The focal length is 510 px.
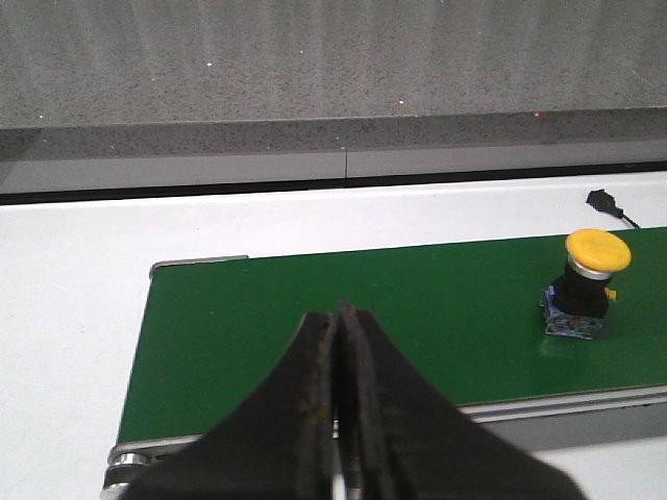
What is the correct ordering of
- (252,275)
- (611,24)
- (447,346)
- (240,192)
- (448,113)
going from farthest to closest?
1. (611,24)
2. (240,192)
3. (448,113)
4. (252,275)
5. (447,346)

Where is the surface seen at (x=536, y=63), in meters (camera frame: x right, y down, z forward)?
(0.257, -0.209, 0.655)

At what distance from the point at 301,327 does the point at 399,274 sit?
306 mm

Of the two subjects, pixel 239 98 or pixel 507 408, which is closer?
pixel 507 408

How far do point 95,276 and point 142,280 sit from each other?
0.154 feet

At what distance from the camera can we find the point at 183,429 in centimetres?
30.8

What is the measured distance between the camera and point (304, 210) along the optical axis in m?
0.581

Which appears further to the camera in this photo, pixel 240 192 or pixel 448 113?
pixel 240 192

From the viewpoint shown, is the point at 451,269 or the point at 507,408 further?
the point at 451,269

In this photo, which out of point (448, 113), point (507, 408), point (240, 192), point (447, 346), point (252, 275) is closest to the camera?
point (507, 408)

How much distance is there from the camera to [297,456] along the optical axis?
61 millimetres

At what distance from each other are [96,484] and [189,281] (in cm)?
15.0

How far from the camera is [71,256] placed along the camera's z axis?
0.519 m

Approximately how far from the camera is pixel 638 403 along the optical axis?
13.18 inches

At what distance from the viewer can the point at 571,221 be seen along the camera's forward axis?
56.8cm

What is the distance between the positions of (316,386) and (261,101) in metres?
0.529

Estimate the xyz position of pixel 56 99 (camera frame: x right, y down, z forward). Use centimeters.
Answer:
(-30.9, -14.2, 57.3)

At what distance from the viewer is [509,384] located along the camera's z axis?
333 mm

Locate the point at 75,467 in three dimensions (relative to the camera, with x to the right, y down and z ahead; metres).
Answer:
(-0.180, 0.167, 0.359)

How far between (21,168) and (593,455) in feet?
1.987

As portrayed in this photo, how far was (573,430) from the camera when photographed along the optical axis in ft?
1.241

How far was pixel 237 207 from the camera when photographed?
23.02 inches

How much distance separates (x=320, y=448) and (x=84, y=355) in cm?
42.0
